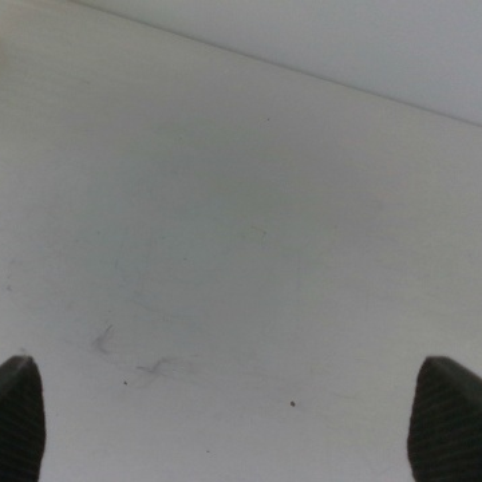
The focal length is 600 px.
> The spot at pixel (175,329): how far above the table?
roughly 0.000m
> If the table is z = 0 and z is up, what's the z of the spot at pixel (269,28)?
roughly 0.030m
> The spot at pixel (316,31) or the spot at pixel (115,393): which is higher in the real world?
the spot at pixel (316,31)
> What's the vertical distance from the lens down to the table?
roughly 0.425m
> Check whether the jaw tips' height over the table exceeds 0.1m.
yes
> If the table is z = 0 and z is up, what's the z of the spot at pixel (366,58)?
roughly 0.029m
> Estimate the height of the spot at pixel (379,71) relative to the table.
roughly 0.019m
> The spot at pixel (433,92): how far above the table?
roughly 0.015m
